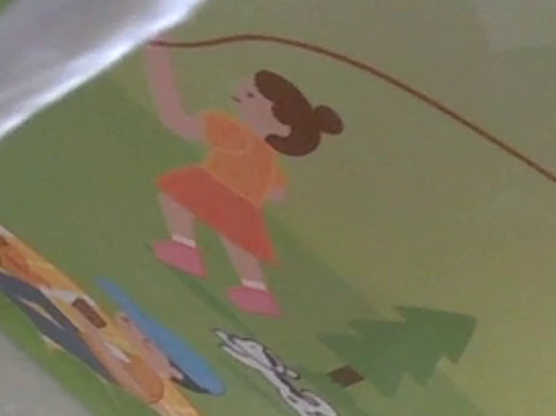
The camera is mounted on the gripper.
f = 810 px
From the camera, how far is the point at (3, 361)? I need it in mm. 243 mm.
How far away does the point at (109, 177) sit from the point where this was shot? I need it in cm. About 13.5 cm from the camera.
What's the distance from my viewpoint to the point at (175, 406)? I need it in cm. Somewhere near 19.5 cm.
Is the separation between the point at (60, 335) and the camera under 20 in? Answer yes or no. yes
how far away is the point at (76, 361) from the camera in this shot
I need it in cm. 21.9 cm from the camera.
